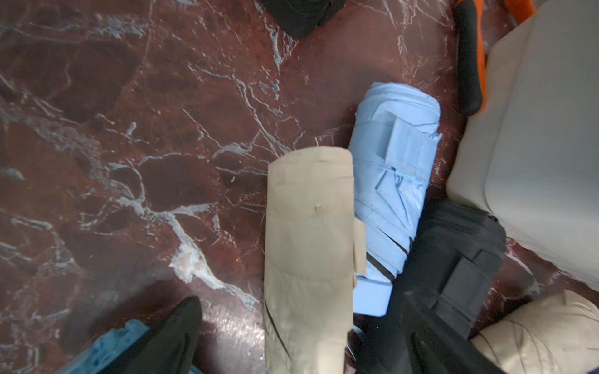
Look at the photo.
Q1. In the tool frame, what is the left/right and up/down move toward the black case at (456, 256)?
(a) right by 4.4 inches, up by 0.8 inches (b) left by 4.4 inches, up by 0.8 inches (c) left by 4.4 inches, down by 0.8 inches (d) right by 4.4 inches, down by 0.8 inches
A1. (d) right by 4.4 inches, down by 0.8 inches

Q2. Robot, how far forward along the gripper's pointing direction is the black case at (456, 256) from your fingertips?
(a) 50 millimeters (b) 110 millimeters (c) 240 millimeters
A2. (a) 50 millimeters

